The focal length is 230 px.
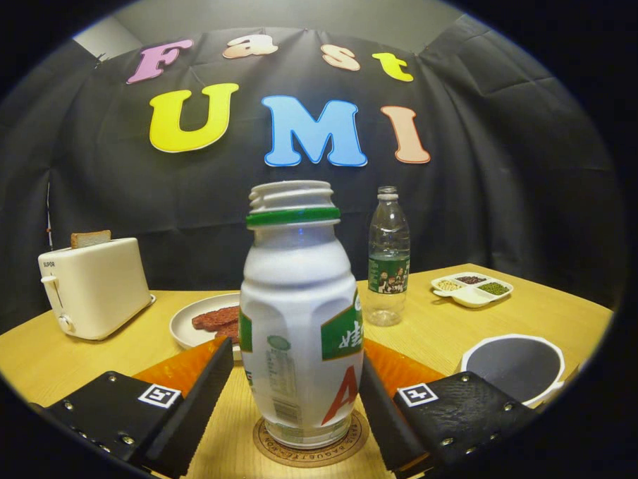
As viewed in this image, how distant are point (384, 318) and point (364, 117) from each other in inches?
28.36

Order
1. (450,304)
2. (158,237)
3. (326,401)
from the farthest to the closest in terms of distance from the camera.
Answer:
(158,237)
(450,304)
(326,401)

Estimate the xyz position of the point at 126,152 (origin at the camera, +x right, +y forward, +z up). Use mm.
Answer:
(-563, 464, 313)

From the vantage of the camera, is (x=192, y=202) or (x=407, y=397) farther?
(x=192, y=202)

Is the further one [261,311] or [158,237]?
[158,237]

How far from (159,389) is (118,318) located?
0.293 metres

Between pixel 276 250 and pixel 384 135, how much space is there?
787 mm

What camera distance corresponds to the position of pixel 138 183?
1.611 feet

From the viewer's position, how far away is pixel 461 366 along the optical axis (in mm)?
87

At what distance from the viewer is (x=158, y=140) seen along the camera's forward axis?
0.499 meters

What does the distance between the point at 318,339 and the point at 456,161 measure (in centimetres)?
95.8

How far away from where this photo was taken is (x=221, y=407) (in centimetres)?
12.0

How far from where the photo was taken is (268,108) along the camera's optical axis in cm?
59.3

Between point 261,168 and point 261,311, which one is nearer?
point 261,311

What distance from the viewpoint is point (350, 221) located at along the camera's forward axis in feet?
2.244

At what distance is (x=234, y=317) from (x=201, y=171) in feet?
1.617

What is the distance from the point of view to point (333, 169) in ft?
2.170

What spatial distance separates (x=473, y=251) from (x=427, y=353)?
77.5cm

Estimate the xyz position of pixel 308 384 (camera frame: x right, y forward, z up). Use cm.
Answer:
(-0.2, 7.6, -6.7)

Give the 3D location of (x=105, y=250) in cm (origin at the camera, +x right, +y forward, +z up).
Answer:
(-31.1, 23.1, -1.4)

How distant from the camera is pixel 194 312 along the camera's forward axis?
0.259 m

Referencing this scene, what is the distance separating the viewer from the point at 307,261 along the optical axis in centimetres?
8.2

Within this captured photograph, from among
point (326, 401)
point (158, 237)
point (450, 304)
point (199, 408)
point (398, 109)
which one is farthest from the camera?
point (398, 109)
